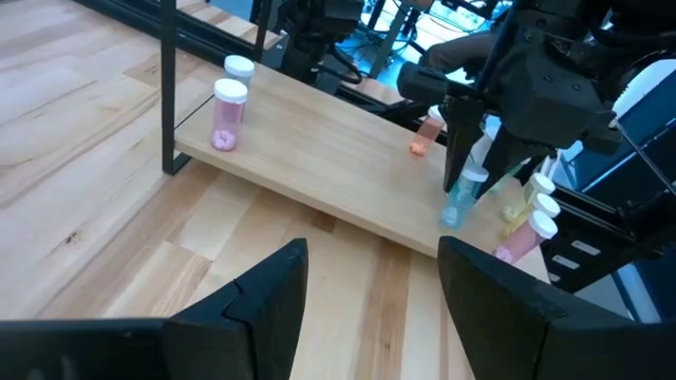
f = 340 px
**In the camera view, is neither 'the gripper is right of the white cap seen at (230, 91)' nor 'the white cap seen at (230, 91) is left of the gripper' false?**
Yes

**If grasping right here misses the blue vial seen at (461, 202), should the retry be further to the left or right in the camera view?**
Right

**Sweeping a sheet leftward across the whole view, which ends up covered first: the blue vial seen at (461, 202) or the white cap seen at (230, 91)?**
The blue vial

